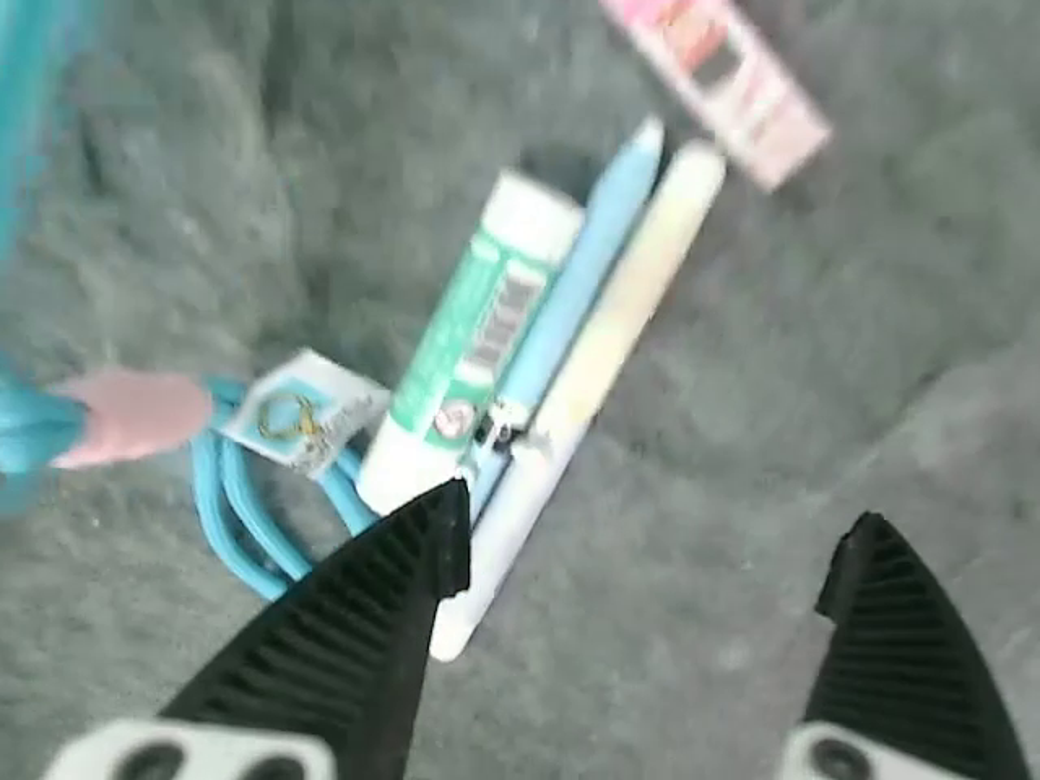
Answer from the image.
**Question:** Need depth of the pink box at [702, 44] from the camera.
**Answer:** 14.2 cm

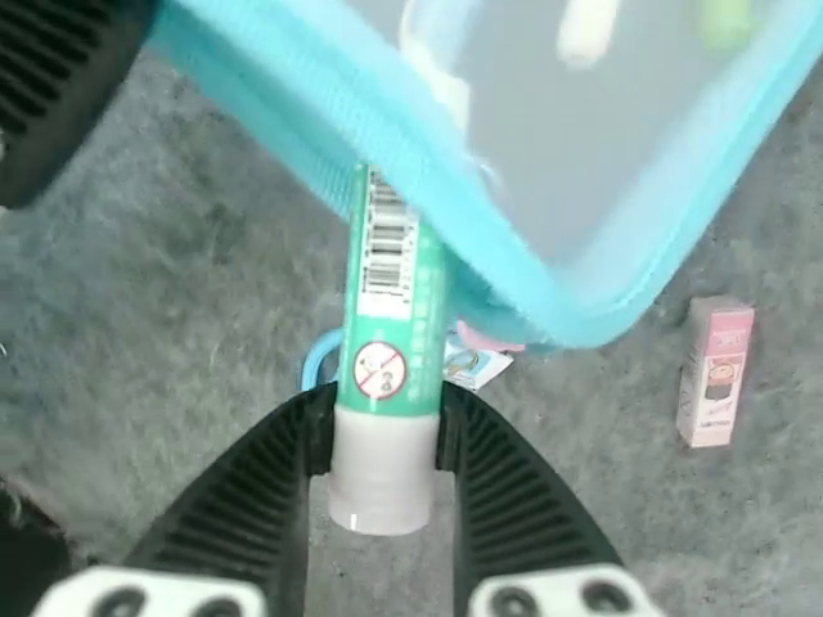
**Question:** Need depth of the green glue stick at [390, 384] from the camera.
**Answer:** 11.7 cm

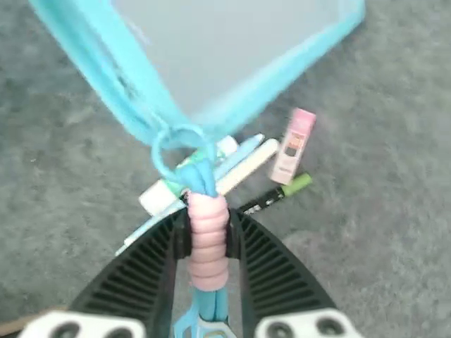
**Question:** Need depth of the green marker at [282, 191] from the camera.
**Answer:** 26.4 cm

